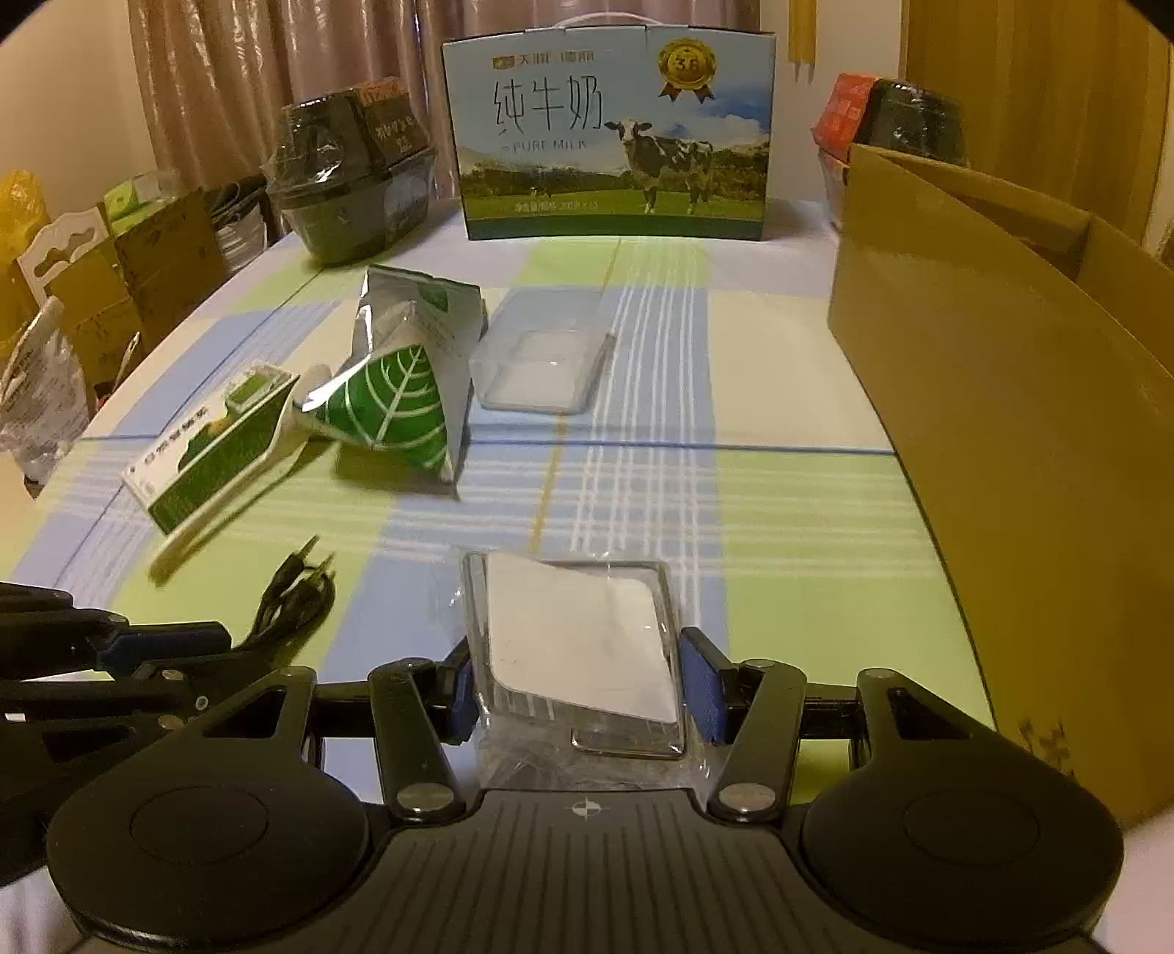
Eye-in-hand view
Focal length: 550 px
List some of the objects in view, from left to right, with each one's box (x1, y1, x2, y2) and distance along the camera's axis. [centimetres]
1. brown cardboard box: [114, 191, 227, 350], 85.8 cm
2. green white small box: [122, 363, 296, 534], 23.7 cm
3. white plastic spoon: [149, 364, 331, 577], 25.7 cm
4. black cable: [238, 536, 335, 658], 19.9 cm
5. black plastic food container: [266, 79, 434, 265], 38.1 cm
6. green silver snack bag: [299, 266, 486, 482], 24.6 cm
7. clear plastic case: [459, 552, 705, 790], 10.8 cm
8. clear plastic case: [470, 312, 612, 413], 30.9 cm
9. black plastic food container: [854, 79, 966, 165], 30.0 cm

